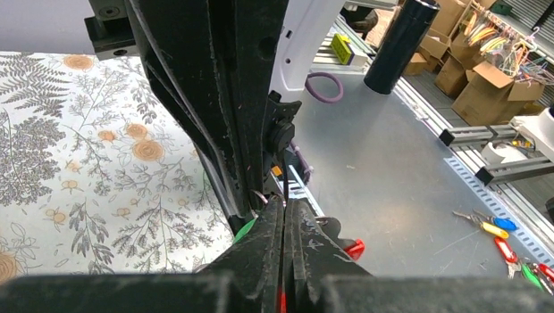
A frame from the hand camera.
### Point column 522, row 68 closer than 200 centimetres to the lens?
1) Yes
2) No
2

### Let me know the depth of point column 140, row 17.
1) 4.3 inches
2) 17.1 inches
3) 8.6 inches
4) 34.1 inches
1

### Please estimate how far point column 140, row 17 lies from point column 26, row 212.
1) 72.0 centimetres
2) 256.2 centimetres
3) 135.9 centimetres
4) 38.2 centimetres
4

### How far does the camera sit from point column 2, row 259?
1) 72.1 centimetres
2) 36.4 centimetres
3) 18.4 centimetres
2

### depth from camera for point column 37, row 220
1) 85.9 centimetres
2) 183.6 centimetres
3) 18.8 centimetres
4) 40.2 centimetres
4

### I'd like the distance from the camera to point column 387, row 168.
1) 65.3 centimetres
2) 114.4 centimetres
1

